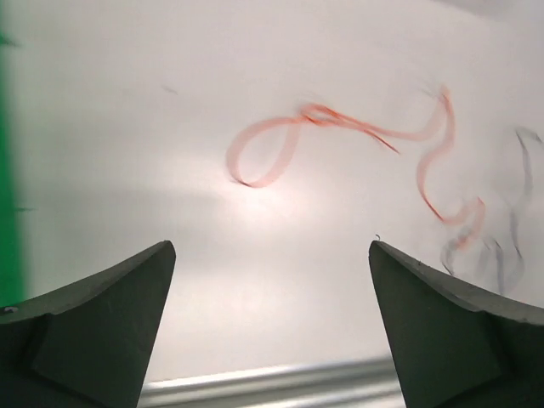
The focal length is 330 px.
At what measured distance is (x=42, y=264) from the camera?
0.891 ft

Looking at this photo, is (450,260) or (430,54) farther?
(450,260)

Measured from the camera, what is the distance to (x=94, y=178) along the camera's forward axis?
27.9 centimetres

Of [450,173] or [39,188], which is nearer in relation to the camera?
[39,188]

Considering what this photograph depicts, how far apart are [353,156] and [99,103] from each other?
0.824ft

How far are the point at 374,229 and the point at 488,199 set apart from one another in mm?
190

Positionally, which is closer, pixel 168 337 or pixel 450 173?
pixel 168 337

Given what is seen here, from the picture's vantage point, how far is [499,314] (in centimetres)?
6.9

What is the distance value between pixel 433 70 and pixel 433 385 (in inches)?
15.70

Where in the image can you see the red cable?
(264,156)

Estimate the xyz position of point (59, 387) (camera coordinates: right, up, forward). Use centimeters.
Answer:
(-4.7, -3.9, 7.3)

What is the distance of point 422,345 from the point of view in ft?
0.320

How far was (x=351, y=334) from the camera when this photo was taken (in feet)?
1.279

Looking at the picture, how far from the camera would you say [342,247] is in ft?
1.225

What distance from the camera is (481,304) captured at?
7.8 cm

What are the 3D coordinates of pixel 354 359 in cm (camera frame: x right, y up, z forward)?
(9.5, -17.9, 39.4)

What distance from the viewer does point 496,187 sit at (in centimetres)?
45.3

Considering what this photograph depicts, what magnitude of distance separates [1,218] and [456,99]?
487mm
